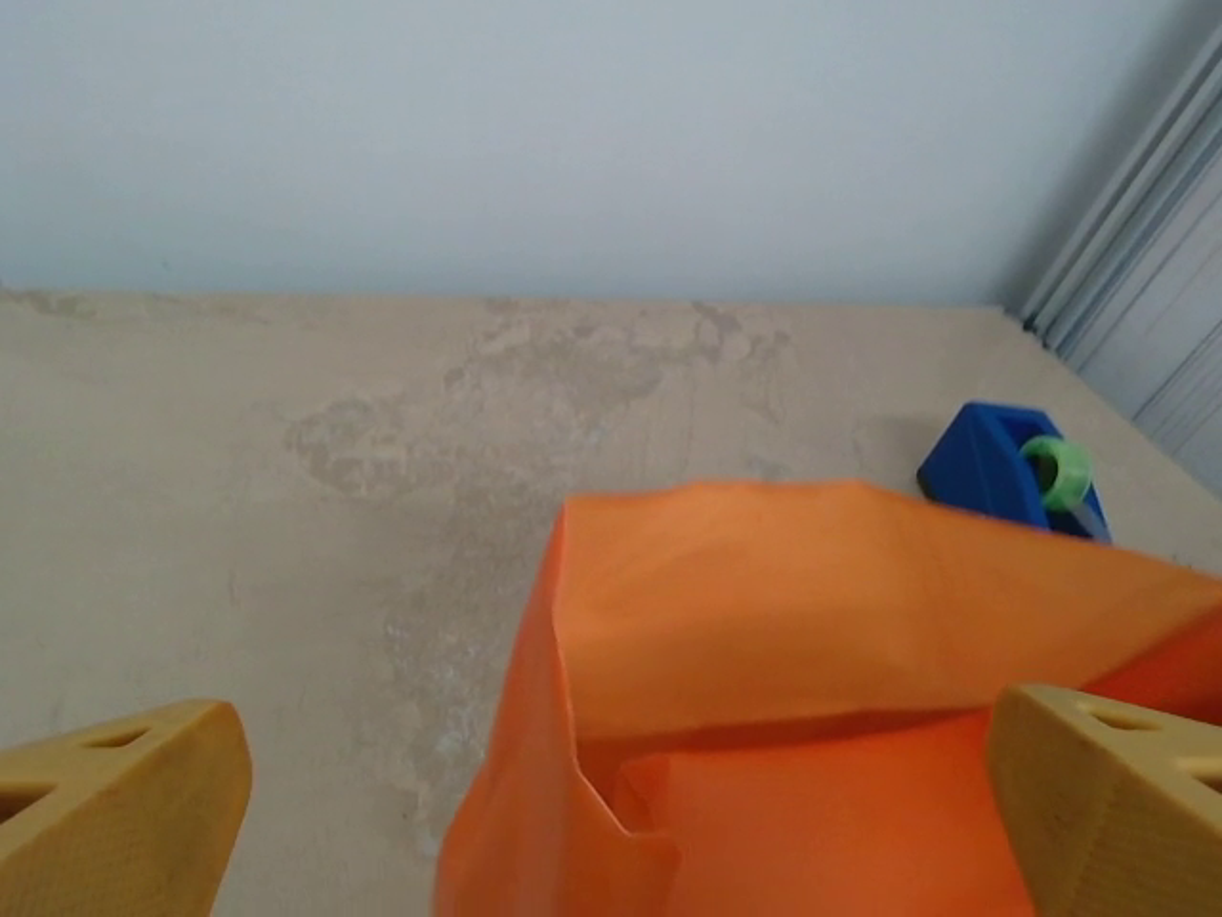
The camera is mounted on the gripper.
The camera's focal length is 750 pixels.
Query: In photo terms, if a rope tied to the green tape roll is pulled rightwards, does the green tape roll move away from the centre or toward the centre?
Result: away from the centre
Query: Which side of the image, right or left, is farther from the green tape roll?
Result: left
